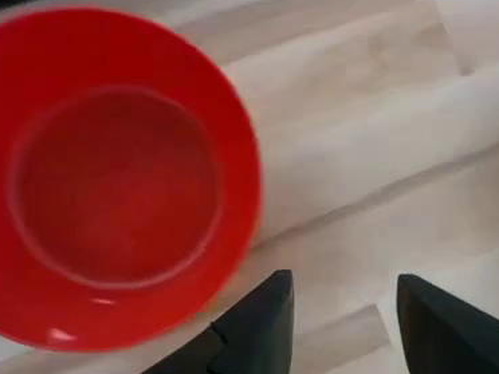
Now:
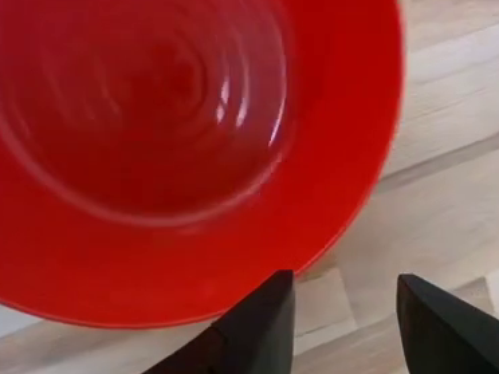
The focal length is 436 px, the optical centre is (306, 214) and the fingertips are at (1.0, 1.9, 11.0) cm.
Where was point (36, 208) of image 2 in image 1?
[23, 265]
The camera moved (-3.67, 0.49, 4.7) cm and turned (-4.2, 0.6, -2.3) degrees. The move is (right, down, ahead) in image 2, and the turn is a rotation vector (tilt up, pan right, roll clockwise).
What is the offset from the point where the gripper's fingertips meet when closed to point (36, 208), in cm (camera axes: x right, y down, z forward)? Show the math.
Match in image 1: (23, 265)
Lens distortion: small, but the shift is too small to rely on once the turn is undone
Depth ~ 12.9 cm
Right of the camera = (x - centre x) * depth / focal length = (36 - 306) * 12.9 / 436 = -8.0 cm
Down from the camera = (y - centre y) * depth / focal length = (208 - 214) * 12.9 / 436 = -0.2 cm
From the fingertips = (right, down, depth) - fingertips = (-8.0, -0.2, 12.9) - (1.0, 1.9, 11.0) = (-9.0, -2.1, 1.9) cm
Would the fingertips close on that exact spot? no
